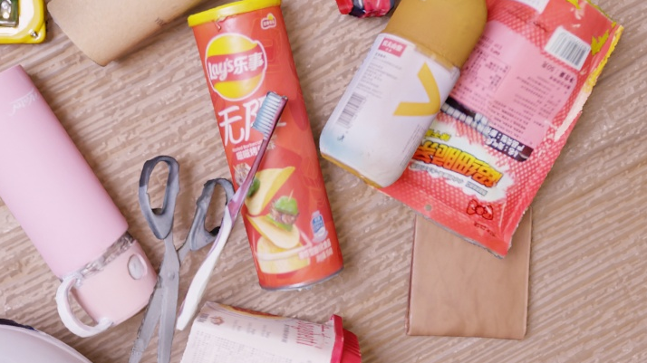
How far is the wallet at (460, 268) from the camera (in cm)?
68.6
